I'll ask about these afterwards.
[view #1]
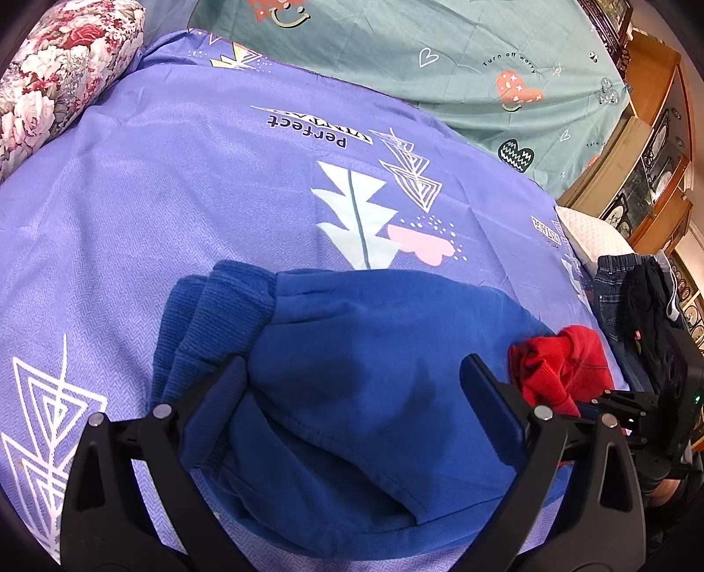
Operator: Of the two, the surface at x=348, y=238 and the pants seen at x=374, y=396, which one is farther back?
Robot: It would be the surface at x=348, y=238.
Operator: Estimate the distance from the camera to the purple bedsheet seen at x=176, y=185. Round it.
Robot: Close to 19 centimeters.
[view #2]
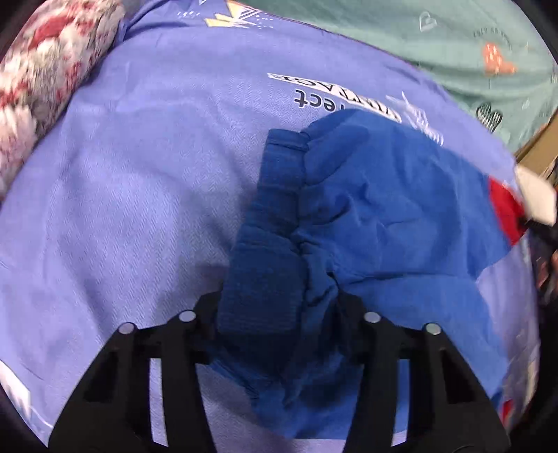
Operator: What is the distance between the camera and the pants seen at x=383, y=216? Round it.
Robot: 14 centimeters, roughly.
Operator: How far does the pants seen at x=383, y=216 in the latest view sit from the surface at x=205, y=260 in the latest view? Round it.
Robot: Close to 12 centimeters.
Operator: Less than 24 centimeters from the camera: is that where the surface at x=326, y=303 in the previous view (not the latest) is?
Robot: yes
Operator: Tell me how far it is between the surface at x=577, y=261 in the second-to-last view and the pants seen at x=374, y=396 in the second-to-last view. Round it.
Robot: Somewhere around 83 centimeters.
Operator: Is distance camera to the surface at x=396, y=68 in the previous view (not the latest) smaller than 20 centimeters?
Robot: no
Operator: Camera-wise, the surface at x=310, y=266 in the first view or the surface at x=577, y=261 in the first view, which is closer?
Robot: The surface at x=310, y=266 in the first view is closest.
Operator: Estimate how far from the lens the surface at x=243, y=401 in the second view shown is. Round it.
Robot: 9 centimeters.
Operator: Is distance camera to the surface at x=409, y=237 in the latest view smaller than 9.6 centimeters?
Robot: no
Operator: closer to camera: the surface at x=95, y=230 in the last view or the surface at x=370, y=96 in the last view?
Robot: Closer: the surface at x=95, y=230 in the last view
